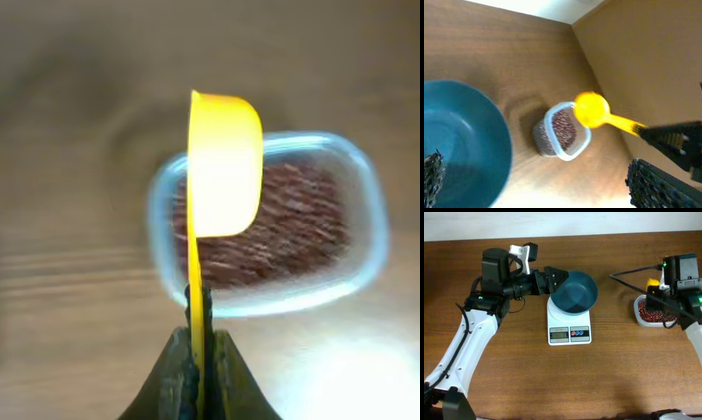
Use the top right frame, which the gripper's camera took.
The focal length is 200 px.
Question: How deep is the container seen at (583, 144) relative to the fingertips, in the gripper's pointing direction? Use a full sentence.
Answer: To be level with the container seen at (583, 144), the gripper must still advance 0.323 m.

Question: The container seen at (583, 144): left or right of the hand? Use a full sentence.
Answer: To line up with the container seen at (583, 144), the gripper must shift right.

